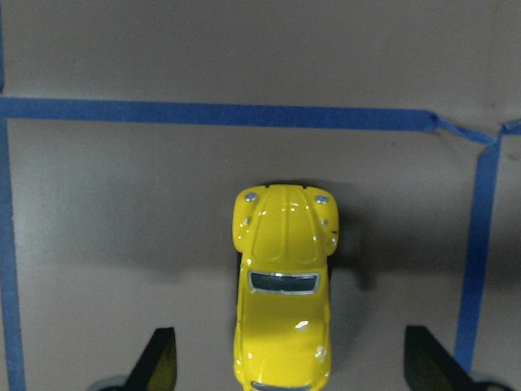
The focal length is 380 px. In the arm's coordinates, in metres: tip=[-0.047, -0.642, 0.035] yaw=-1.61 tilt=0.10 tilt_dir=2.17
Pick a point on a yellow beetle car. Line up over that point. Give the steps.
Yellow beetle car: pixel (282, 286)
Going straight down, the gripper lands at: (291, 332)
Gap right in the picture ≈ -0.004 m
Gap up in the picture ≈ 0.020 m
Picture right, in the arm's axes = (cos(yaw), sin(yaw)) = (cos(-1.61), sin(-1.61)) = (-0.039, -0.999)
Picture up, in the arm's axes = (-sin(yaw), cos(yaw)) = (0.999, -0.039)
Move = gap right * picture right + gap up * picture up = -0.004 * (-0.039, -0.999) + 0.020 * (0.999, -0.039) = (0.020, 0.003) m
Target = tip + move = (-0.047, -0.642) + (0.020, 0.003) = (-0.027, -0.639) m
Distance to move = sqrt(0.020^2 + 0.003^2) = 0.02022 m
Lined up before the move (within 0.02 m)? 0.02022 >= 0.02, so no
